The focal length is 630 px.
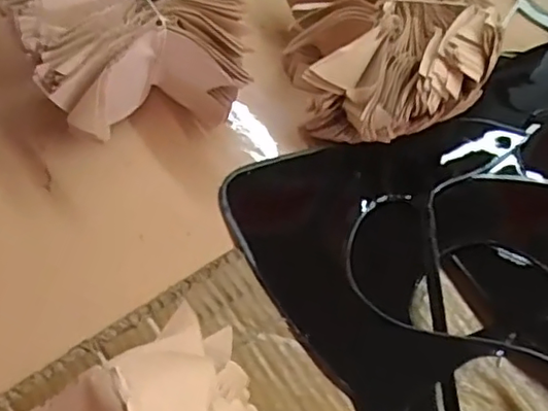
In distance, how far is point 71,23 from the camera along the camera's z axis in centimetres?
37.3

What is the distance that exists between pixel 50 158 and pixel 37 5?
0.373 ft

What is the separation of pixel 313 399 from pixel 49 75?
0.26 meters

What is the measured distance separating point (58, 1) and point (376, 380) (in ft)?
1.02

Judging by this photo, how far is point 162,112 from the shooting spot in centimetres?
46.5

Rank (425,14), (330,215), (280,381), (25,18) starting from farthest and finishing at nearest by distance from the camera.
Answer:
(330,215) → (425,14) → (280,381) → (25,18)

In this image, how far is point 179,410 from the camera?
1.091 feet

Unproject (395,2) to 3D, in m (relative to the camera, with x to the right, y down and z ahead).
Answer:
(0.084, -0.144, 0.454)

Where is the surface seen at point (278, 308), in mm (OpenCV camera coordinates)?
(2, 68, 425)

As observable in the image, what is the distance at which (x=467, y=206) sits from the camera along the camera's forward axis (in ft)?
1.54

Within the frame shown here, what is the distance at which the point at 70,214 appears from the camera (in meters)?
0.43

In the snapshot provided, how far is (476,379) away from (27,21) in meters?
0.36

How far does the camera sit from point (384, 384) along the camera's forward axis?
16.31 inches

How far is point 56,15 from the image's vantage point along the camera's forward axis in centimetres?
37.0

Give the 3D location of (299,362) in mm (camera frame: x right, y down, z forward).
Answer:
(15, 100, 413)

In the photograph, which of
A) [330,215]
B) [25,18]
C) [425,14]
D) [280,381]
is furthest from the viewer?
[330,215]

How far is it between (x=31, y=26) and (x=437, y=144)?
1.028 ft

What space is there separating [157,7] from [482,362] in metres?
0.32

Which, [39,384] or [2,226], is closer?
[39,384]

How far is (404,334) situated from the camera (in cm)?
42.1

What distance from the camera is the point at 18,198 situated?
0.43 metres

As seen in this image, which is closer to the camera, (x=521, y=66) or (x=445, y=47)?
(x=445, y=47)

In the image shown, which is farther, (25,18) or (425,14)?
(425,14)
